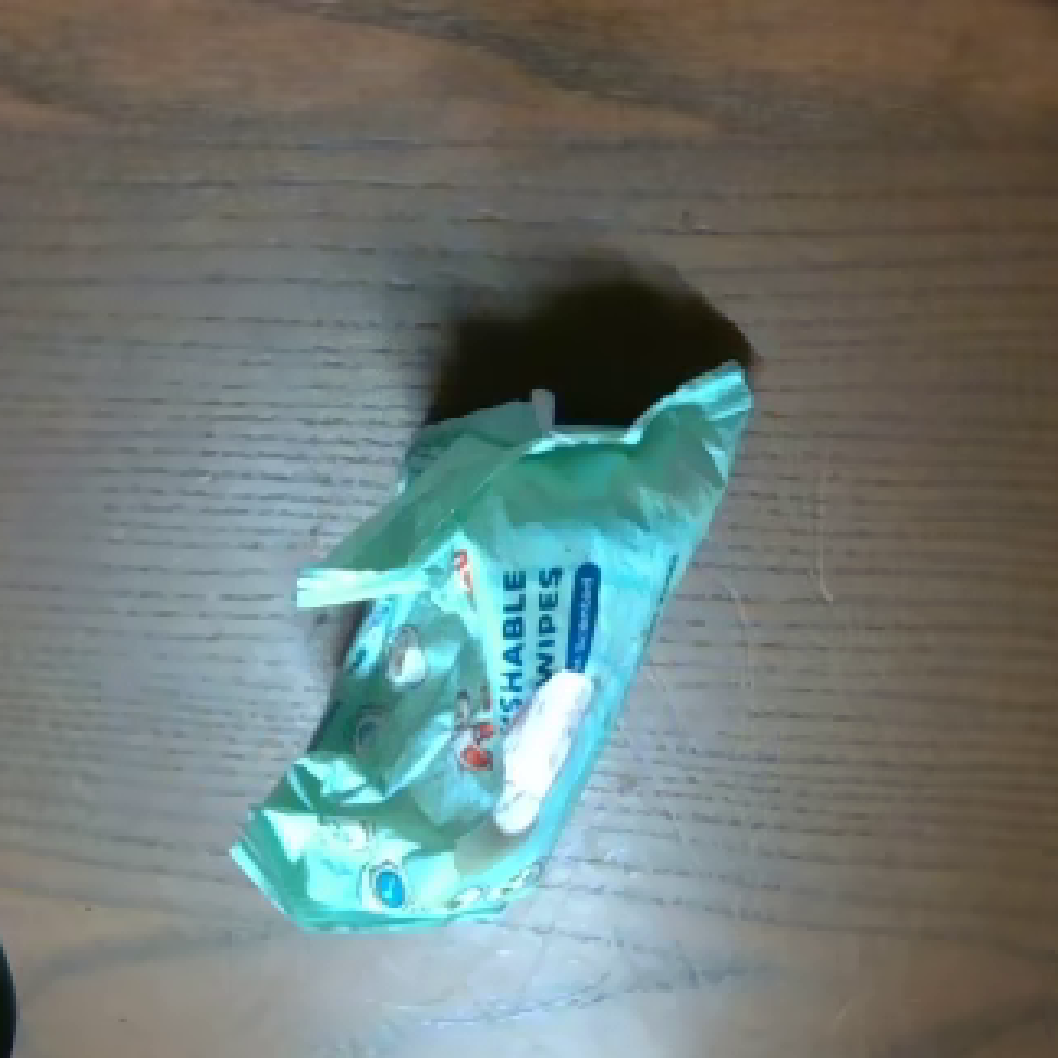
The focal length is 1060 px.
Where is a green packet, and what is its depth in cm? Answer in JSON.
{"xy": [524, 553], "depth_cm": 15.6}
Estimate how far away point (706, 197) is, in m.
0.17
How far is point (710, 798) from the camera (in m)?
0.23
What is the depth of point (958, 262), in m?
0.17
